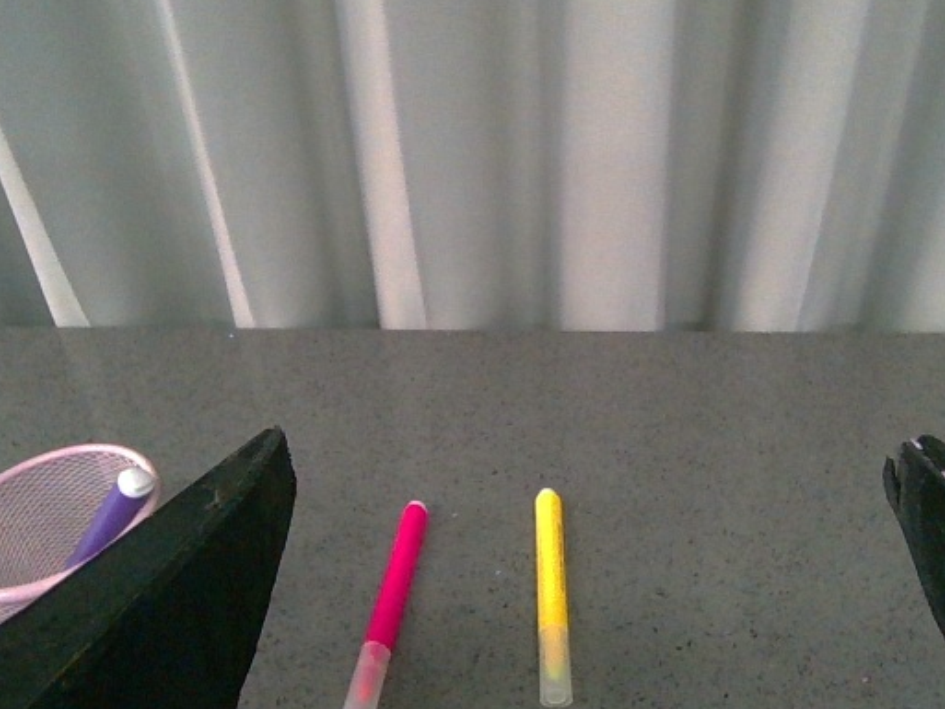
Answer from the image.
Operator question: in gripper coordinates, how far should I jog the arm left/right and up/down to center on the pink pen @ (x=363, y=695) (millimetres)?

The sideways and vertical offset from the gripper's axis to the pink pen @ (x=363, y=695) is 85 millimetres to the left and 279 millimetres down.

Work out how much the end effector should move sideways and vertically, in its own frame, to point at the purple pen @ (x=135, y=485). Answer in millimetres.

The in-plane displacement from the gripper axis to the purple pen @ (x=135, y=485) amounts to 188 millimetres to the left and 178 millimetres down.

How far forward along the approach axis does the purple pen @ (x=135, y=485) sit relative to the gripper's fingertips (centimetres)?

Ignoring sideways offset, the purple pen @ (x=135, y=485) is ahead of the fingertips along the tool axis by 17.1 centimetres.

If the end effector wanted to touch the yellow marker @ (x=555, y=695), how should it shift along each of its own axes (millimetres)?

The hand-frame displacement from the fingertips to the yellow marker @ (x=555, y=695) is 8 millimetres to the right, 278 millimetres down and 133 millimetres forward.

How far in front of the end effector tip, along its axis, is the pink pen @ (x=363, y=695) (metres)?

For the fingertips to be even with the pink pen @ (x=363, y=695), the arm must advance 0.132 metres.

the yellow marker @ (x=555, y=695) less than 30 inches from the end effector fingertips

Yep.

